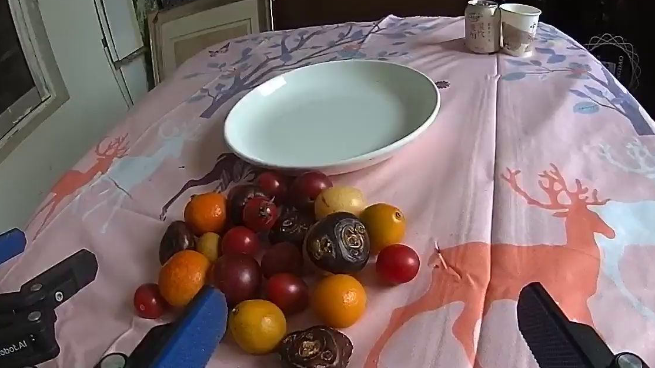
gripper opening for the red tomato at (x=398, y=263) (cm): 3.1
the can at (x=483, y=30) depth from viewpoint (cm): 56.5
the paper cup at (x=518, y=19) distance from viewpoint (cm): 52.3
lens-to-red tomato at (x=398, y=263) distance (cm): 24.7
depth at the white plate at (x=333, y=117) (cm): 44.6
